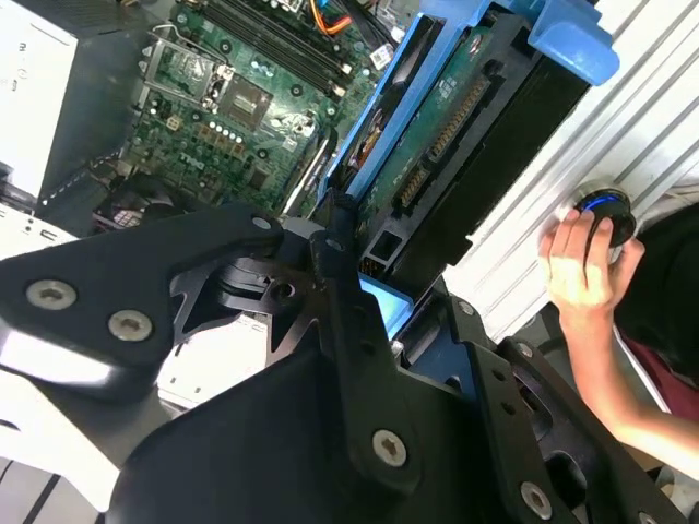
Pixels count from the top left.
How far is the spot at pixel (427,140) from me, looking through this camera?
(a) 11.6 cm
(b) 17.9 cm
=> (a) 11.6 cm
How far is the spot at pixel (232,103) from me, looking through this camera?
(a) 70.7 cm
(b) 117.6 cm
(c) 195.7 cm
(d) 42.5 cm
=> (d) 42.5 cm
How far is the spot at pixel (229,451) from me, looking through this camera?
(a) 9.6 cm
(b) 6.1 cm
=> (b) 6.1 cm
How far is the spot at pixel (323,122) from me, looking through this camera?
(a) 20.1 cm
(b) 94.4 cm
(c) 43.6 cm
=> (c) 43.6 cm
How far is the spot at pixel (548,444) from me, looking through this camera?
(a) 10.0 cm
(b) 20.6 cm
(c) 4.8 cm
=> (a) 10.0 cm
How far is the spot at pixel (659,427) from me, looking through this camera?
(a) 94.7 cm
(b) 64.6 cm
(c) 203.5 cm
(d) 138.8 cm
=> (b) 64.6 cm
